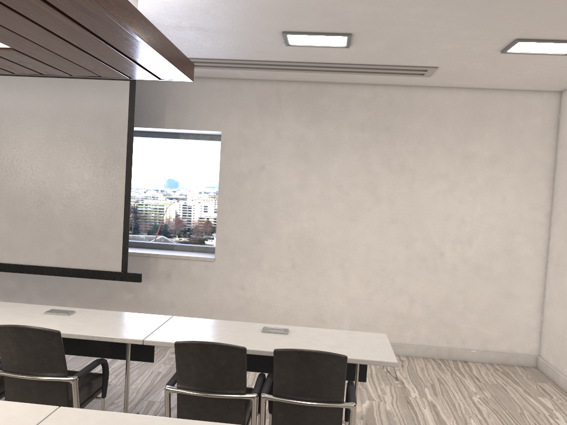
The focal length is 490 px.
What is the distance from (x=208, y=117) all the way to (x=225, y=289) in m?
1.94

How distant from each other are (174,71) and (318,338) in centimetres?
198

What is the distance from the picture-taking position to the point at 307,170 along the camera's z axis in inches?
213

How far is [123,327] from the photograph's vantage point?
3.17m

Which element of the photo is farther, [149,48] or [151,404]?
[151,404]

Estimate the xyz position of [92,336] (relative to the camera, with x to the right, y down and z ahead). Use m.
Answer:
(-1.16, 0.75, 2.98)

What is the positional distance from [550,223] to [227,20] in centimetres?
393

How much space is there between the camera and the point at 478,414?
401cm

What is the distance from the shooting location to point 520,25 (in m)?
3.30

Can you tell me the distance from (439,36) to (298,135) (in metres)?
2.09

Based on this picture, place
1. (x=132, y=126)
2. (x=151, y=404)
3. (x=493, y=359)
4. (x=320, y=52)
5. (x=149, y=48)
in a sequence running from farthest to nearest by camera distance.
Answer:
(x=493, y=359)
(x=132, y=126)
(x=320, y=52)
(x=151, y=404)
(x=149, y=48)

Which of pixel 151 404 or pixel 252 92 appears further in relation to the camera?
pixel 252 92

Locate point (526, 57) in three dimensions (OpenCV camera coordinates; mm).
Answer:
(1979, -1268, 4002)

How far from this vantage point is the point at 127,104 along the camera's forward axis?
4.91 m

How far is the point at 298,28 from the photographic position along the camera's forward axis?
11.9 feet

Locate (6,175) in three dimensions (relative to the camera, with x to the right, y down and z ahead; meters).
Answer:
(-2.85, -0.38, 5.05)

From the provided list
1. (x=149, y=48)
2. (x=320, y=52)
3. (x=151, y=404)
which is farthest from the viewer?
(x=320, y=52)

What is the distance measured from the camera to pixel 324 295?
5.44 meters

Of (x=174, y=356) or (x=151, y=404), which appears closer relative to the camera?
(x=151, y=404)

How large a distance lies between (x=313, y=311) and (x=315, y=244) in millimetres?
750

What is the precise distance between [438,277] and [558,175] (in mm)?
1619

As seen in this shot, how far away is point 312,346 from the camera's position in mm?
3024

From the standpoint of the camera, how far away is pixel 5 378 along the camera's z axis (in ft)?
8.96
